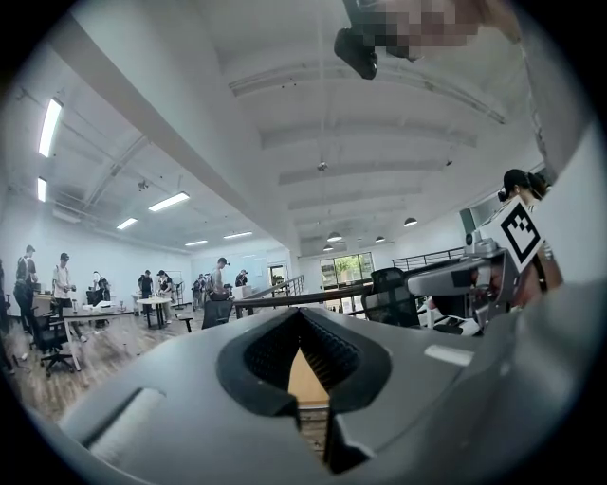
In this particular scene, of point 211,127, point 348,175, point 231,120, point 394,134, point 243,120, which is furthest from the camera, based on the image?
point 348,175

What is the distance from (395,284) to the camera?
1.051 m

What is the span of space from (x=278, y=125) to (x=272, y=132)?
0.613 ft

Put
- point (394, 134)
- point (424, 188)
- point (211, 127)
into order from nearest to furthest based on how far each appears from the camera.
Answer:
point (211, 127)
point (394, 134)
point (424, 188)

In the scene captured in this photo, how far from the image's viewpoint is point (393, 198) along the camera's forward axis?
5.622 meters

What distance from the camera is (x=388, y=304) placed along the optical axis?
39.50 inches

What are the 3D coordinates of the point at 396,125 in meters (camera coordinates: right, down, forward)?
(2.077, -2.541, 2.266)

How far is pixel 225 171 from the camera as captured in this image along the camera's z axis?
127.9 centimetres

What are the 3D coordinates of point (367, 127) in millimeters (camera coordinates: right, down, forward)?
(1362, -2372, 2348)

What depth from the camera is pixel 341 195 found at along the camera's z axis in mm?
5254

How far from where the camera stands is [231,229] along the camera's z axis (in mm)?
6341

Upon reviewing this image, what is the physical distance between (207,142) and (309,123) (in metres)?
2.158

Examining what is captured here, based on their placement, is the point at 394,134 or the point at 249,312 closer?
the point at 249,312

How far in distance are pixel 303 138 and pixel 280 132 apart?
486 mm

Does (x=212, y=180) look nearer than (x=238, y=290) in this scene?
Yes

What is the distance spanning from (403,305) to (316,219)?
6.020 meters

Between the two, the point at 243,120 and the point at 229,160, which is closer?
the point at 229,160

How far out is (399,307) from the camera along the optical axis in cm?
100.1

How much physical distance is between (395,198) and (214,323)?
293.11 inches

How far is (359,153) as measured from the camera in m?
3.250

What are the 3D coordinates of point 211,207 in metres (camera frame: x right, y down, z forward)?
(-3.263, -1.225, 4.649)

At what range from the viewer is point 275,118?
2.087 m

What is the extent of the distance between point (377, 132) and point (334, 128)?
0.932 meters
